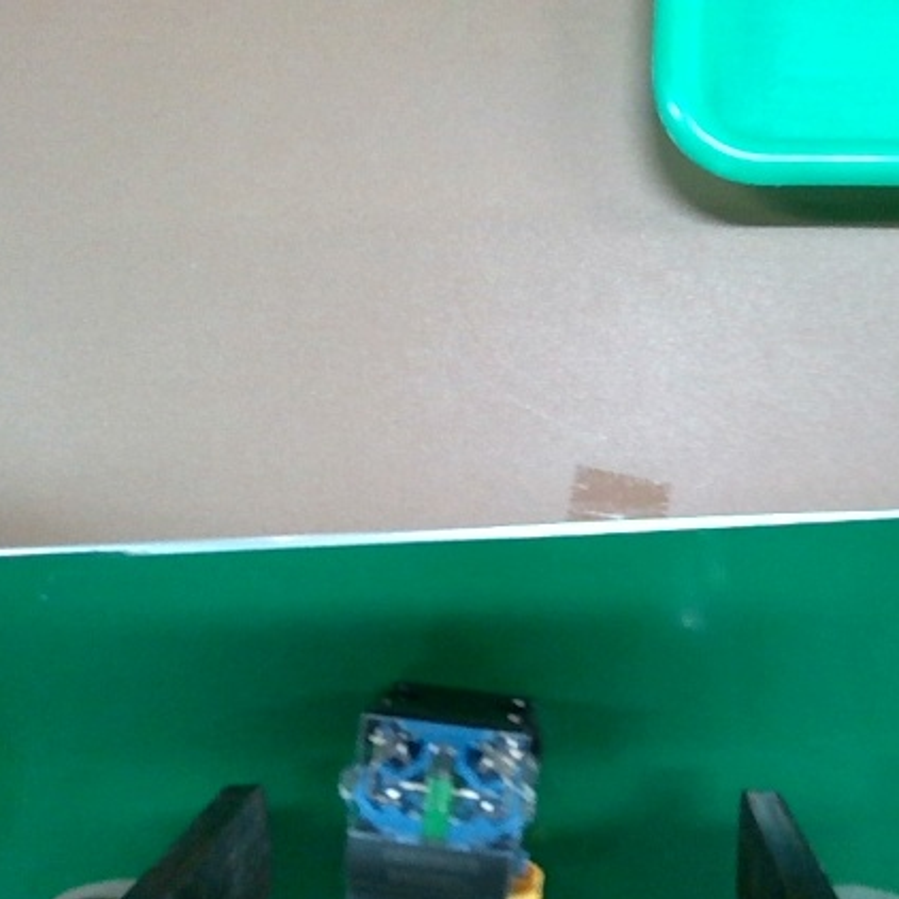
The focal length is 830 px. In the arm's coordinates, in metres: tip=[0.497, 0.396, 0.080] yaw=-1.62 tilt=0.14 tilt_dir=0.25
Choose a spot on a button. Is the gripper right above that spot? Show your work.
Button: at (437, 782)
Spot straight below the gripper: (511, 814)
Error right in the image ≈ -0.012 m
Error up in the image ≈ 0.009 m
Image right, in the arm's axes = (cos(yaw), sin(yaw)) = (cos(-1.62), sin(-1.62)) = (-0.049, -0.999)
Image up, in the arm's axes = (-sin(yaw), cos(yaw)) = (0.999, -0.049)
Move = error right * image right + error up * image up = -0.012 * (-0.049, -0.999) + 0.009 * (0.999, -0.049) = (0.010, 0.012) m
Goal = tip + move = (0.497, 0.396) + (0.010, 0.012) = (0.507, 0.408) m
Length of the move = sqrt(0.010^2 + 0.012^2) = 0.016 m
Lined up (within 0.02 m)? 0.016 < 0.02, so yes
